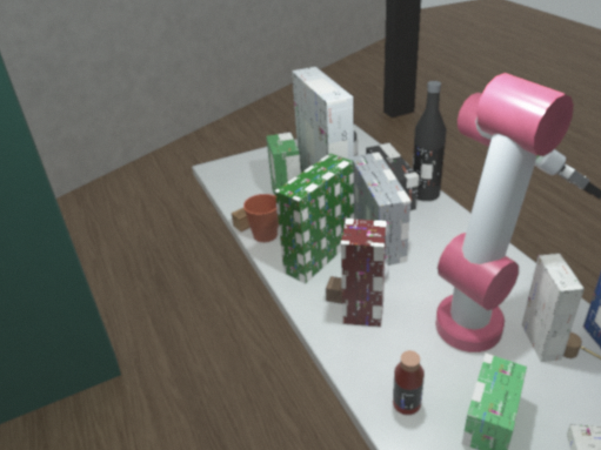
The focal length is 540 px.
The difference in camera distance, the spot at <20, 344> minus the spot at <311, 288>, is 29.4 inches.
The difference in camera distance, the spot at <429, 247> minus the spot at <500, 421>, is 17.1 inches.
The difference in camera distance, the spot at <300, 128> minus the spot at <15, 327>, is -20.7 inches.
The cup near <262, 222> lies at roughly 47.2 inches from the camera.
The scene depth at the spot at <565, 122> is 29.3 inches.
